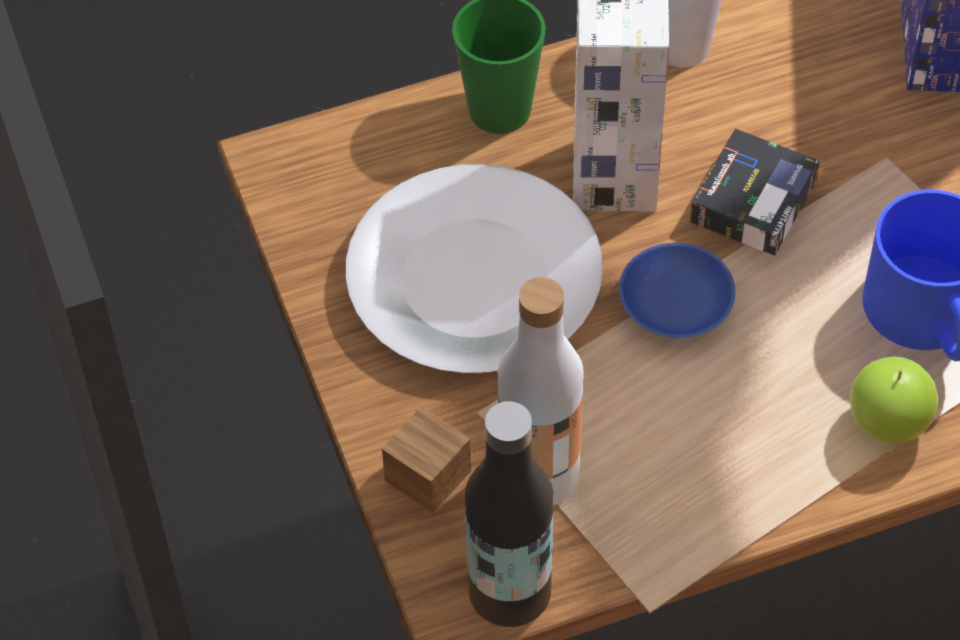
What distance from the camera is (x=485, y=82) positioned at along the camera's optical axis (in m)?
1.872

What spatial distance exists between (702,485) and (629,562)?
0.282 ft

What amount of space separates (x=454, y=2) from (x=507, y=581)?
1384 mm

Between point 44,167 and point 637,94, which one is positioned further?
point 637,94

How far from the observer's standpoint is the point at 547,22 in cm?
285.8

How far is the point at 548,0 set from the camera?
2878mm

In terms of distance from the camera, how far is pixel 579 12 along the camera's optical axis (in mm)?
1742

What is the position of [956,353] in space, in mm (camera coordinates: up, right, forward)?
(-25, 357, 1751)

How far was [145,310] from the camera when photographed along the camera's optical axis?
262.3cm

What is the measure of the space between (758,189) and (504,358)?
0.339m

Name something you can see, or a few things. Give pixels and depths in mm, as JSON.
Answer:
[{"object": "box", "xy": [754, 191], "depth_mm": 1860}, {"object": "bowl", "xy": [677, 290], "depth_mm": 1835}]

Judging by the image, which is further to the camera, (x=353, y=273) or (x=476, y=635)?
(x=353, y=273)

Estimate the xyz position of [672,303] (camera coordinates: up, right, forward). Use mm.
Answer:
(13, 151, 1828)

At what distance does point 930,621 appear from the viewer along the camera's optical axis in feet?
7.838

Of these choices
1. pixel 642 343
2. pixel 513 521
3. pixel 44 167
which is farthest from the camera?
pixel 642 343

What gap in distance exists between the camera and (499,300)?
6.020ft

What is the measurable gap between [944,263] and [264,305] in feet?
3.246

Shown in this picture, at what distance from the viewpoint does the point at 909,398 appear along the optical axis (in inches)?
67.45
